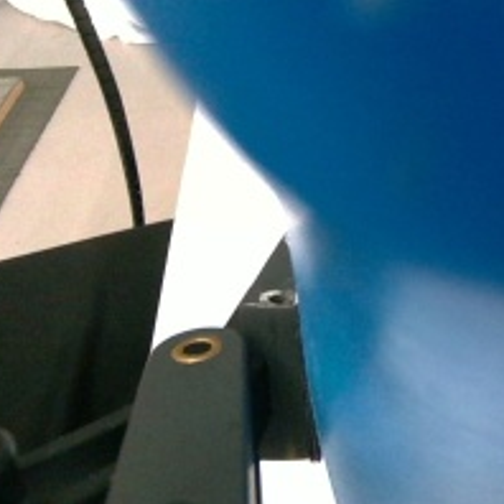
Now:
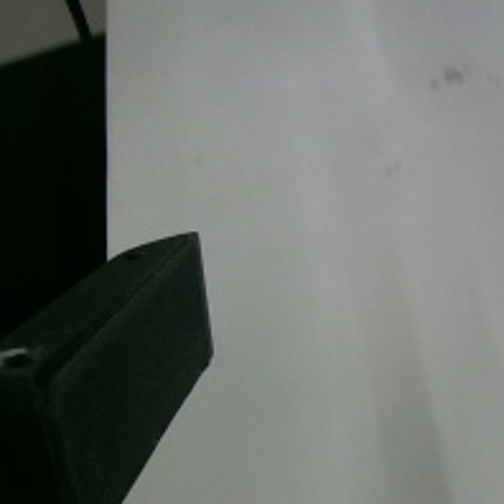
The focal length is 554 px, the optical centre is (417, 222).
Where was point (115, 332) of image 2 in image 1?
on the gripper
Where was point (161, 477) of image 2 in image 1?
out of view
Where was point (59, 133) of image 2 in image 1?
[84, 338]
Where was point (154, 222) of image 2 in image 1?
out of view
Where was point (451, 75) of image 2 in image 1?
out of view
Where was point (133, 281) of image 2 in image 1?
on the gripper
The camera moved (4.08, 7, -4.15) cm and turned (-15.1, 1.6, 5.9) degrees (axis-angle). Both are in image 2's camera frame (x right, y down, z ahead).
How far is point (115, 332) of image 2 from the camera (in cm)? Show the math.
Same point in image 1: it moves with the camera, so can't triangulate
Estimated depth ≈ 6.7 cm
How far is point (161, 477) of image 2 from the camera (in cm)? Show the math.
Same point in image 1: out of view, so can't triangulate
Estimated depth ≈ 18.5 cm
